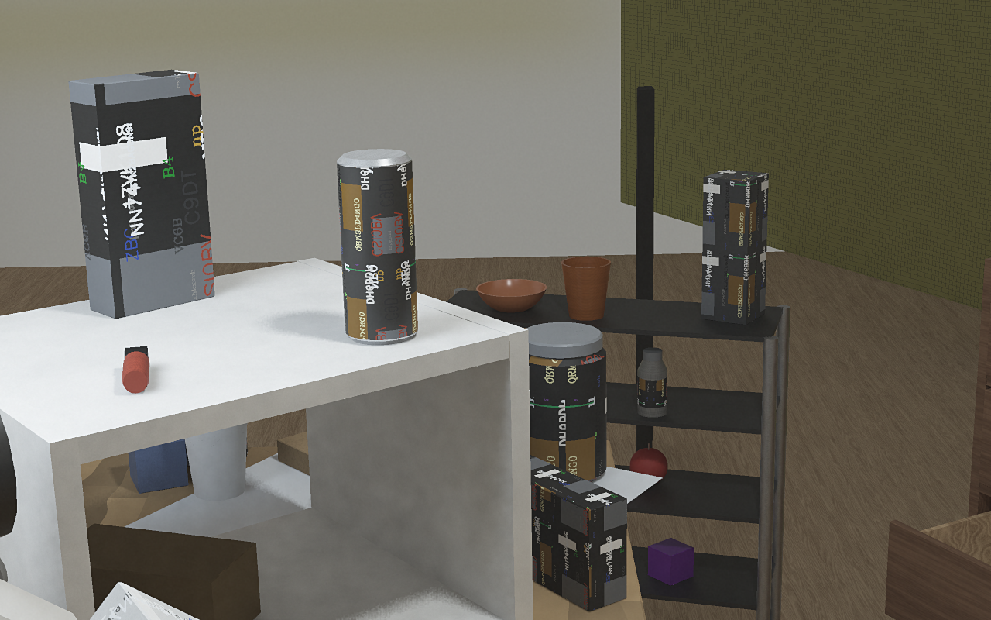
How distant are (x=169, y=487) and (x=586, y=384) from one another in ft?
1.390

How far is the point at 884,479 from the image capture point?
3.624 metres

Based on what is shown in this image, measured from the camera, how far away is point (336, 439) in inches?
53.03

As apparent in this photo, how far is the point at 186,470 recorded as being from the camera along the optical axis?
150.8 cm

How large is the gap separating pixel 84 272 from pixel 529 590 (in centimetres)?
489.3

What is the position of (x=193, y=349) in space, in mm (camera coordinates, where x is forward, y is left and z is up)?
(1092, 216, -29)

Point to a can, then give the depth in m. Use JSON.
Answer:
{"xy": [378, 246], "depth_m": 1.069}

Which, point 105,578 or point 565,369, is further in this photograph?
point 565,369

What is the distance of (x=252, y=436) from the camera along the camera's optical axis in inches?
157.55

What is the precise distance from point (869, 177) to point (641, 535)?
2.484m

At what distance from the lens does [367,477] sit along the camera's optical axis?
1.315 meters

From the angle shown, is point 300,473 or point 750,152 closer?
point 300,473

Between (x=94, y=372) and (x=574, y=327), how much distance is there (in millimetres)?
580

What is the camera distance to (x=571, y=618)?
1.221 m

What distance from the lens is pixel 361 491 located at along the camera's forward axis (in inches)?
52.29

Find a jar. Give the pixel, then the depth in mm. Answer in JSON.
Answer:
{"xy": [568, 397], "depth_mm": 1459}

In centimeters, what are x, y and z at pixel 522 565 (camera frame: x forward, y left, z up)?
(116.5, -2.1, -19.5)

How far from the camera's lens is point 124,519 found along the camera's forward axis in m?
1.435
